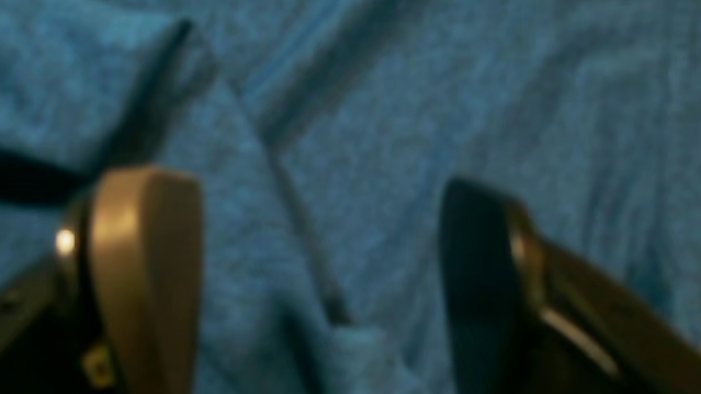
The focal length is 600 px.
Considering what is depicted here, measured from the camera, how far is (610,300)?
80 mm

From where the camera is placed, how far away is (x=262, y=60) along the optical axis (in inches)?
7.29

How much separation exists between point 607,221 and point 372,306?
0.080 metres

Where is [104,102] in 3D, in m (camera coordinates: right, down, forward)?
(-0.065, -0.025, 0.160)

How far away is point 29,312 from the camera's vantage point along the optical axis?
0.075 m

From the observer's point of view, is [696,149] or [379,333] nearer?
[379,333]

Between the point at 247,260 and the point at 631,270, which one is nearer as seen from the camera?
the point at 247,260

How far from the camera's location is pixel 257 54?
18.5 cm

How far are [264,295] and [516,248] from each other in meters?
0.091

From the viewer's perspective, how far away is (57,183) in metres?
0.160

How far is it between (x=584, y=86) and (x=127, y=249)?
0.169 meters

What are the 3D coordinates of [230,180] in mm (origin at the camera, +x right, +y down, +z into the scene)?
(-33, -4, 167)

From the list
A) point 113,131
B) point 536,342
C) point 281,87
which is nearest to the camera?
point 536,342

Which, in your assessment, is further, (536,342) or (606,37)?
(606,37)

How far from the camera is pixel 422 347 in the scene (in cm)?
17.3

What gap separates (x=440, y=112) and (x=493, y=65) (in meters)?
0.023

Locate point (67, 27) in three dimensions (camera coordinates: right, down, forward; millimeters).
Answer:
(-78, -46, 167)

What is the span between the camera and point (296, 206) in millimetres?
177

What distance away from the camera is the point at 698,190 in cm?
20.4

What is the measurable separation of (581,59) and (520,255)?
0.461ft

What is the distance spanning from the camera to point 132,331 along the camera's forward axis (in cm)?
8.0

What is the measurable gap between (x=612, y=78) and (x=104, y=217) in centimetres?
18.0

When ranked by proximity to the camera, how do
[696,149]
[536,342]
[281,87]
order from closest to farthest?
[536,342] < [281,87] < [696,149]
